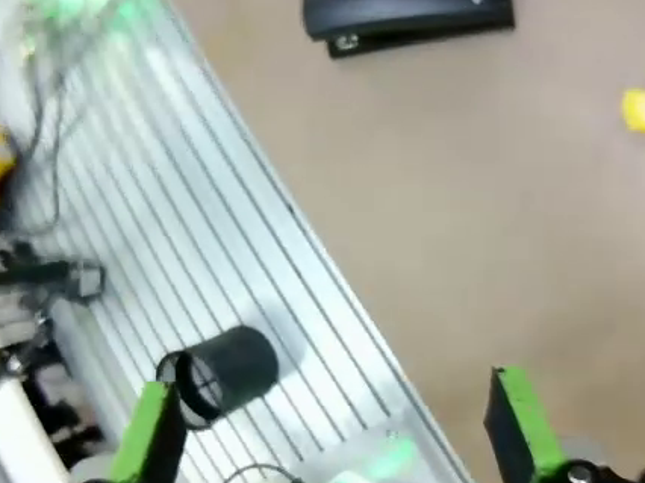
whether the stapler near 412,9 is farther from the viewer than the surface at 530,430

Yep.

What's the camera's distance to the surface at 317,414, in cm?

About 54.4 cm.

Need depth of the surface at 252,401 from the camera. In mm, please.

About 579 mm.

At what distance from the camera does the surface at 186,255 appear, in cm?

About 60.0 cm.

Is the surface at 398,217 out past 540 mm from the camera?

Nope.

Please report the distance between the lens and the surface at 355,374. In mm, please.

About 522 mm.

